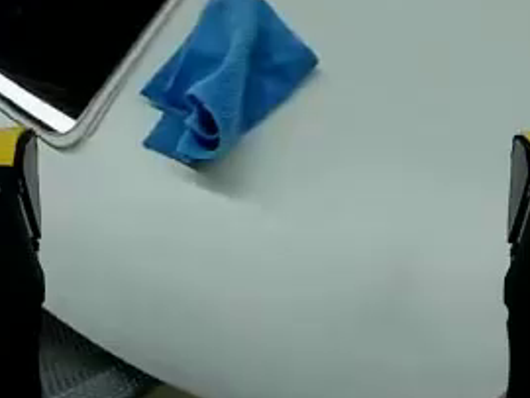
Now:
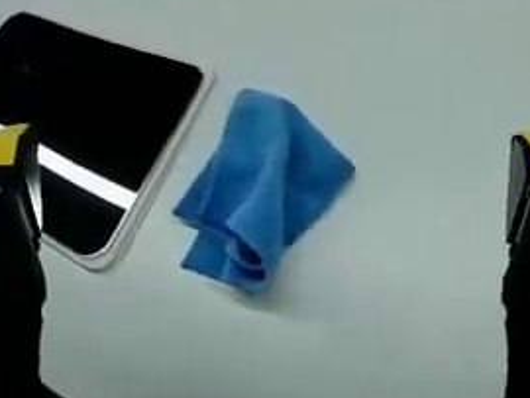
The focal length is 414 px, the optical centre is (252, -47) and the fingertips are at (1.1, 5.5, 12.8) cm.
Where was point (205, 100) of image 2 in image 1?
out of view
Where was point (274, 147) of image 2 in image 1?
[241, 35]
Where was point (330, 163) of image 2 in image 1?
[294, 53]
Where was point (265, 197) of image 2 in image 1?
[228, 76]
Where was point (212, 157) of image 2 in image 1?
[182, 45]
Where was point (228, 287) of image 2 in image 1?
[187, 167]
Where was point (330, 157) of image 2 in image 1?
[295, 48]
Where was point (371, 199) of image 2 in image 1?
[333, 93]
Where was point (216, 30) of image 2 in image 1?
out of view
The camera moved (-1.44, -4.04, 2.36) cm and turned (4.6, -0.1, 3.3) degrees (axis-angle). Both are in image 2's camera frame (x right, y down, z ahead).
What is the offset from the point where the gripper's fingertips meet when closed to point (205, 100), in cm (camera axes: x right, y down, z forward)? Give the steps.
In image 1: out of view, so can't triangulate
Depth by eye ≈ 26.3 cm
Right of the camera ≈ -3.2 cm
Down from the camera ≈ 9.9 cm
From the fingertips = (right, down, depth) − fingertips = (-3.2, 9.9, 26.3) − (1.1, 5.5, 12.8) = (-4.3, 4.4, 13.5) cm
Would the fingertips close on that exact spot? no
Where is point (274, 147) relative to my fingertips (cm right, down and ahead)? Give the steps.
In image 1: (241, 35)
Lens distortion: too large to triangulate
Depth by eye ≈ 20.2 cm
Right of the camera ≈ 1.2 cm
Down from the camera ≈ 10.3 cm
From the fingertips = (right, down, depth) − fingertips = (1.2, 10.3, 20.2) − (1.1, 5.5, 12.8) = (0.1, 4.8, 7.4) cm
Would the fingertips close on that exact spot? no
